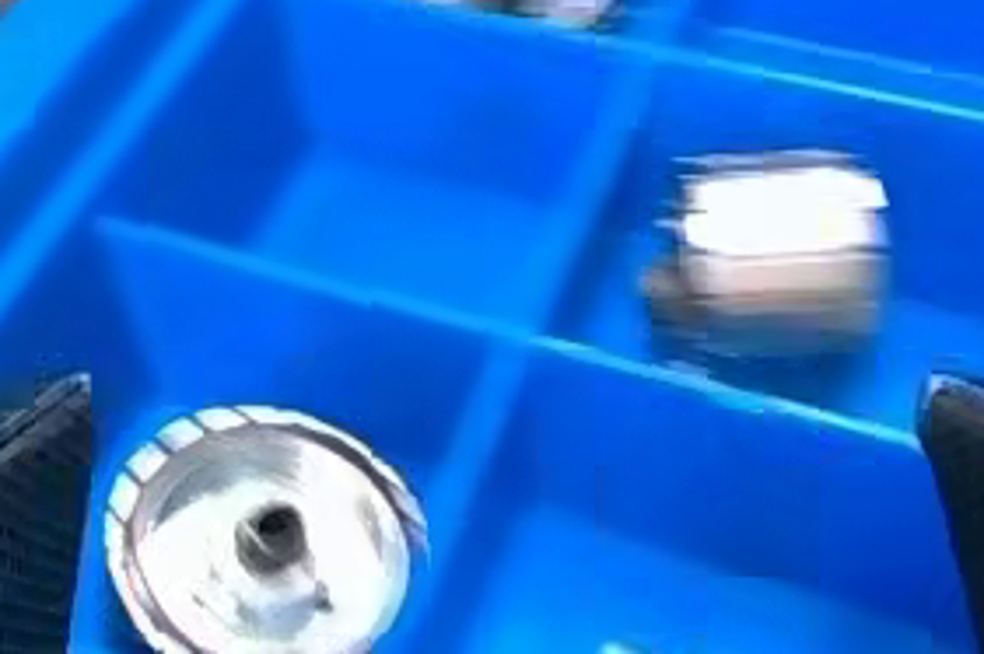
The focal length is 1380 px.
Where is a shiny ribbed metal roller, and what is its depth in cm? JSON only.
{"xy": [267, 540], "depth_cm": 14.9}
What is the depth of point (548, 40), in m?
0.170
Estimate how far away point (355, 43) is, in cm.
18.1
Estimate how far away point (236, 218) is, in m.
0.184
